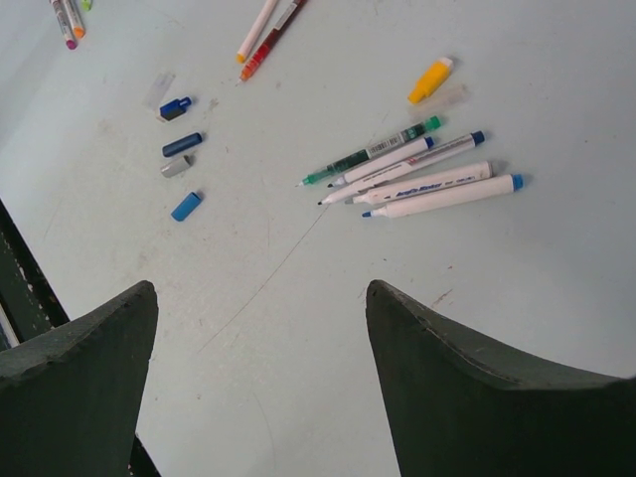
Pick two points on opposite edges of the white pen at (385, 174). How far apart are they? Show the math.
True span: about 13.1 cm
Opposite edges: (319, 201), (483, 136)
Apparent span = sqrt((483 - 319)^2 + (201 - 136)^2) = 176 px
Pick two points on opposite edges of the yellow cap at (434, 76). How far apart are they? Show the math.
True span: about 4.2 cm
Opposite edges: (410, 101), (450, 61)
Apparent span = sqrt((450 - 410)^2 + (101 - 61)^2) = 57 px
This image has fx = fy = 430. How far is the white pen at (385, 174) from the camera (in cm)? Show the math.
Depth = focal length * true span / apparent span = 430 * 13.1 / 176 = 32.0 cm
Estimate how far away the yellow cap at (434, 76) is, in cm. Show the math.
Depth = focal length * true span / apparent span = 430 * 4.2 / 57 = 31.7 cm
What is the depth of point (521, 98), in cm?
31.3
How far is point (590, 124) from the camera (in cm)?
29.0
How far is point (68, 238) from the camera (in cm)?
47.9
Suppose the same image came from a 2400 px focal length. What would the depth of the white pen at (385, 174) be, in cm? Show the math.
Depth = focal length * true span / apparent span = 2400 * 13.1 / 176 = 178.6 cm
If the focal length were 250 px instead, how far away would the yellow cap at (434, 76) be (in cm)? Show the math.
Depth = focal length * true span / apparent span = 250 * 4.2 / 57 = 18.4 cm
